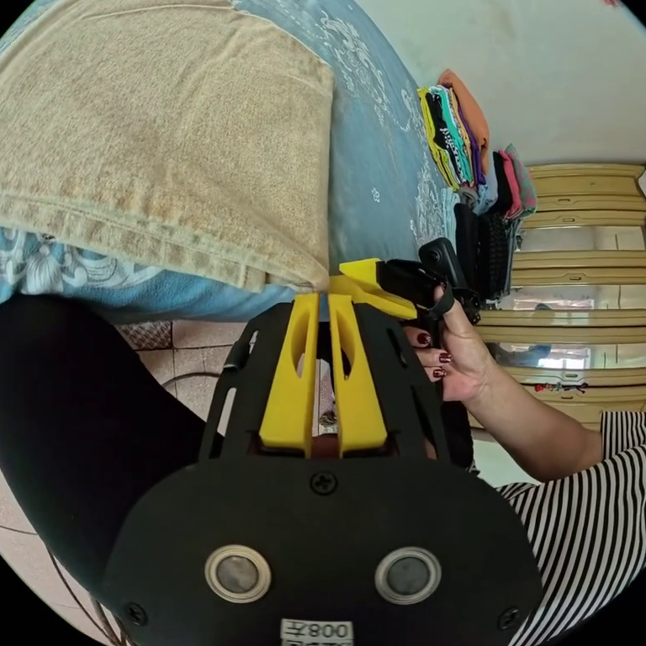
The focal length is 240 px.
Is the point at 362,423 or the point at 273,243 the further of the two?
the point at 273,243

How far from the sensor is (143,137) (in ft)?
0.38

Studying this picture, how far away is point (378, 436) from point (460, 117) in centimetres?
147.4

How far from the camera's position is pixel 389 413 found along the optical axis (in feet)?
0.23

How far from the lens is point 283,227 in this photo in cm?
23.2

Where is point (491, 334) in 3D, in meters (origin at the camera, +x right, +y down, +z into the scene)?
(1.545, 0.127, 1.834)

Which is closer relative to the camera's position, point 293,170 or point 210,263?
point 210,263

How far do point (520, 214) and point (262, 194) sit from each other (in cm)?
190.9

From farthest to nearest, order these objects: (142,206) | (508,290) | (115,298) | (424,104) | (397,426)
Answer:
(508,290), (424,104), (115,298), (142,206), (397,426)

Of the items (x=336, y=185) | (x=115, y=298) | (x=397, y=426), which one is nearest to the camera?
(x=397, y=426)

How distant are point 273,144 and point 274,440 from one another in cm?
29.1

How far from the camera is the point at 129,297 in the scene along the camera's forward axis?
180mm

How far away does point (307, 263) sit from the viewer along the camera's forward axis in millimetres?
226

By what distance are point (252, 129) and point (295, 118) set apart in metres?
0.08

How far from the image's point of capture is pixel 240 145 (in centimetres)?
19.1

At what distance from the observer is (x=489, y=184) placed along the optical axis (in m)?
1.15

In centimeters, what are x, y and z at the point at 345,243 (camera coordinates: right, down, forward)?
(4.0, -14.3, 40.8)

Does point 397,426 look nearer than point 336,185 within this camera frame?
Yes

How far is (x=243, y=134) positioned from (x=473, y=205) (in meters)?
1.66

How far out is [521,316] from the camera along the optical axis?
1631 millimetres

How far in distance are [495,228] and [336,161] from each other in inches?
54.52

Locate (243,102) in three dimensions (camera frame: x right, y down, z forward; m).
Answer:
(-0.090, -0.241, 0.178)

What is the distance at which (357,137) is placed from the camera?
0.42 meters
